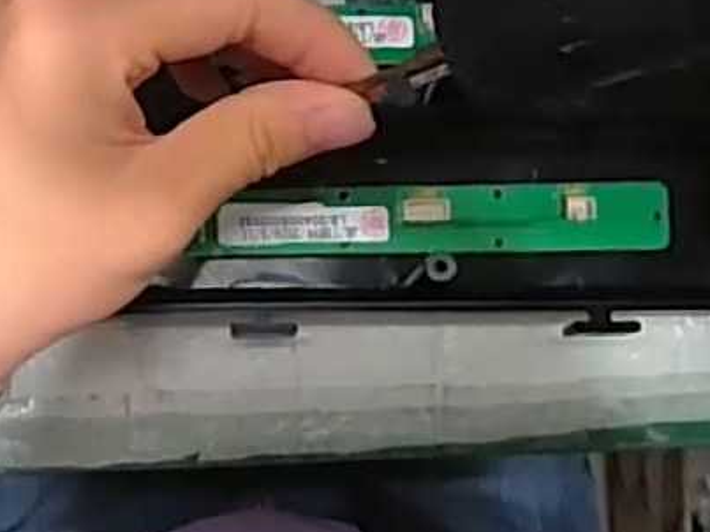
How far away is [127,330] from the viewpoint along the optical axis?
1.027 ft

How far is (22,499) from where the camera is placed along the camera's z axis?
521 millimetres

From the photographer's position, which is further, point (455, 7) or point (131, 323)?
point (131, 323)

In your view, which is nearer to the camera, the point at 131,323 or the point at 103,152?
the point at 103,152

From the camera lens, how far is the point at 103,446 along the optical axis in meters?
0.315

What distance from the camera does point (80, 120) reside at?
201 millimetres

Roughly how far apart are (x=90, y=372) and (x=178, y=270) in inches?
1.65

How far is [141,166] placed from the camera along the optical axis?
21.8 centimetres

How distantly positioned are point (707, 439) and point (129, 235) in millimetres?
202

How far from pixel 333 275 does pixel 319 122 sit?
85 millimetres

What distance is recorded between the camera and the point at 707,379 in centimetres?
34.3

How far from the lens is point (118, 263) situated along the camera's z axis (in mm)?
220

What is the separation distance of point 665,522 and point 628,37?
88.0cm

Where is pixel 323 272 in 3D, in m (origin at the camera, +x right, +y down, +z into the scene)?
(-0.010, 0.002, 0.314)

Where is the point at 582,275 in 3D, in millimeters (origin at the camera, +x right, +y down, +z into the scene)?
(64, 2, 326)

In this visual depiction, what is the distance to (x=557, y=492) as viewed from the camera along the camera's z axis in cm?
57.0

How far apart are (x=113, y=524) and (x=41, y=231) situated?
33.5 centimetres

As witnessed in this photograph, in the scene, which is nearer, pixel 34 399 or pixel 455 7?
pixel 455 7

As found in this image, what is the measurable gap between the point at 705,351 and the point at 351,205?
0.377 ft

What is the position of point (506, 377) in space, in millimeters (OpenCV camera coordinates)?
(43, 33, 331)

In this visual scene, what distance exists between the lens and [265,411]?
32.0cm
